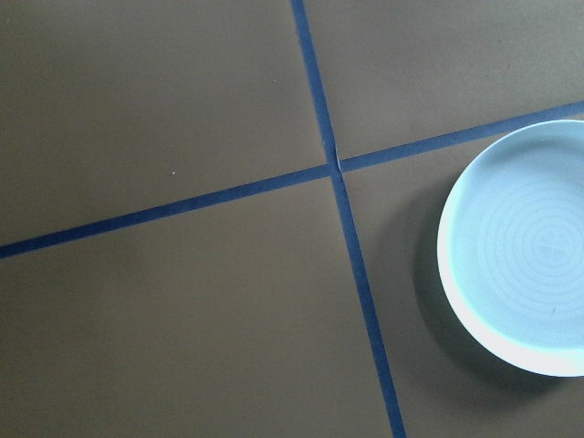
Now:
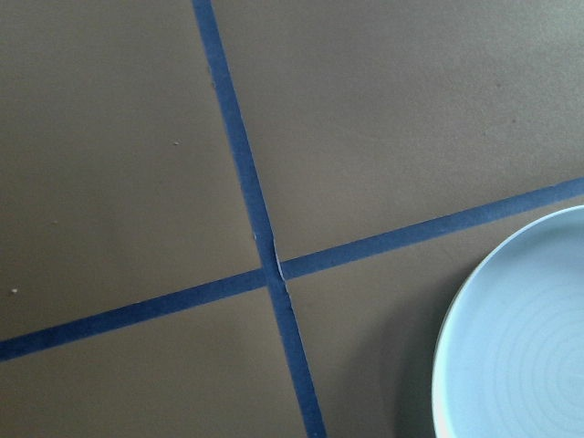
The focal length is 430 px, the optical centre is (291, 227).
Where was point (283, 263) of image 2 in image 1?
[341, 161]
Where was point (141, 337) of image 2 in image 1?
[249, 205]
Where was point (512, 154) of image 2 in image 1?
[506, 89]
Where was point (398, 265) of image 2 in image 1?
[420, 165]
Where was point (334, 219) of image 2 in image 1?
[377, 133]
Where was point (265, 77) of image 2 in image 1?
[334, 36]
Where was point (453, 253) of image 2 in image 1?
[459, 157]
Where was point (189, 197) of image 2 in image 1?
[281, 117]
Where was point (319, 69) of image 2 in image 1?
[371, 31]
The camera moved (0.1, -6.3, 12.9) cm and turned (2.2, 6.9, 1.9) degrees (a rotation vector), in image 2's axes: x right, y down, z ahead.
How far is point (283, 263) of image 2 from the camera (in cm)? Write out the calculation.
In image 1: (341, 161)
Lens distortion: small
Without the rotation = (341, 161) rotated by (-2.2, -6.9, -1.9) degrees = (287, 177)
Shift in y = 177 - 263 = -86 px
Pixels from centre = 177 - 227 = -50 px
Depth = (focal length * move down - pixels from centre * move ahead) / shift = (430 * (-6.3) - (-50) * 12.9) / (-86) = (-2709 - (-645)) / (-86) = -2064 / (-86) = 24.0 cm
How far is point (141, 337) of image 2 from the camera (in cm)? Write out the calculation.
In image 1: (249, 205)
Lens distortion: small
Without the rotation = (249, 205) rotated by (-2.2, -6.9, -1.9) degrees = (195, 224)
Shift in y = 224 - 337 = -113 px
Pixels from centre = 224 - 227 = -3 px
Depth = (focal length * move down - pixels from centre * move ahead) / shift = (430 * (-6.3) - (-3) * 12.9) / (-113) = (-2709 - (-38.7)) / (-113) = -2670.3 / (-113) = 23.6 cm
